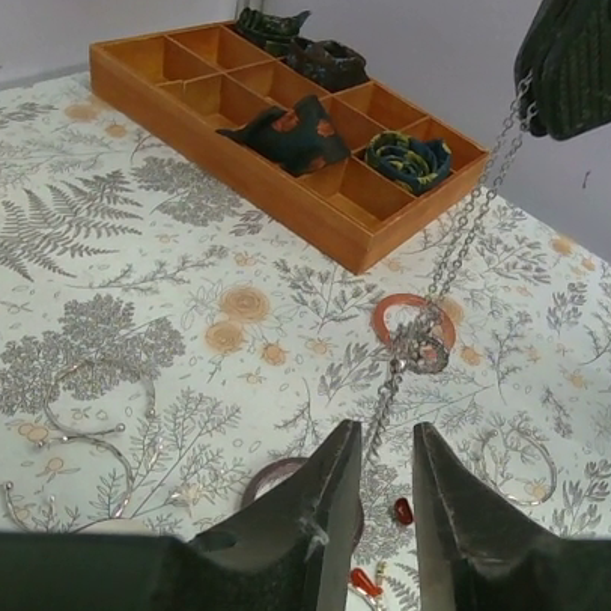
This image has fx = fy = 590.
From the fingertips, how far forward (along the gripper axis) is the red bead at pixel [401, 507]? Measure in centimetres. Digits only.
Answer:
9.4
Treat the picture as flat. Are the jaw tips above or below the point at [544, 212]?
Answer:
below
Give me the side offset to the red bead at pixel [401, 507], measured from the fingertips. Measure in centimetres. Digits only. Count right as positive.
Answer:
0.9
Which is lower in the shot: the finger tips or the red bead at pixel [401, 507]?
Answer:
the red bead at pixel [401, 507]
